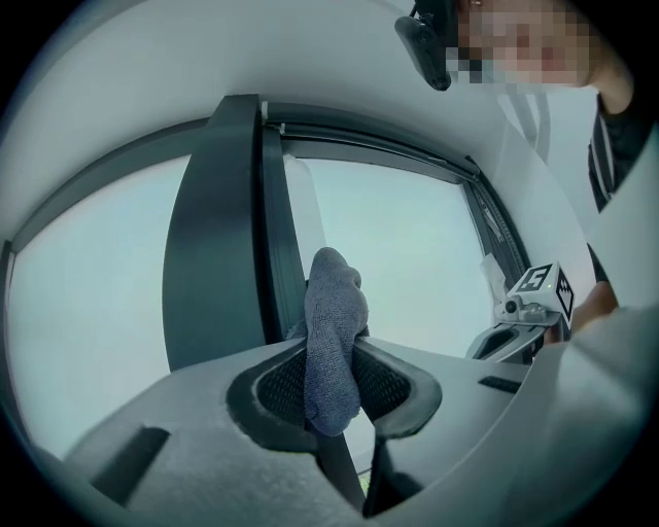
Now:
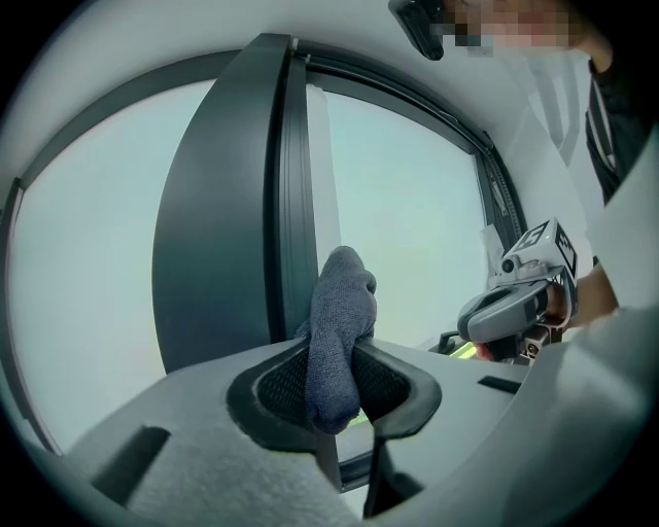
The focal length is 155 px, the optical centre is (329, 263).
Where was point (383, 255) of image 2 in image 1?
[391, 334]
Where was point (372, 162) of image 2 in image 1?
[367, 237]
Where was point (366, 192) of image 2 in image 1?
[366, 275]
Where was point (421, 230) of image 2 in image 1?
[424, 292]
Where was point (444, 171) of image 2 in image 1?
[437, 217]
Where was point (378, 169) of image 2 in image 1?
[374, 243]
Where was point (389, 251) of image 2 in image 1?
[396, 328]
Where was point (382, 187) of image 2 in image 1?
[381, 263]
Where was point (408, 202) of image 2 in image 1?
[408, 269]
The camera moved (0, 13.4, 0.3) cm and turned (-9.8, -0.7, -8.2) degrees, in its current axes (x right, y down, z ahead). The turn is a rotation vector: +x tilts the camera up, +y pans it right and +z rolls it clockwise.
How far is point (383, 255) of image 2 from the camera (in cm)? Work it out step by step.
Same point in image 1: (391, 334)
Lens distortion: too large to triangulate
Depth by eye ≈ 32.4 cm
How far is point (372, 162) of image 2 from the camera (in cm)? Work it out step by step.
Same point in image 1: (367, 237)
Lens distortion: too large to triangulate
Depth by eye ≈ 31.6 cm
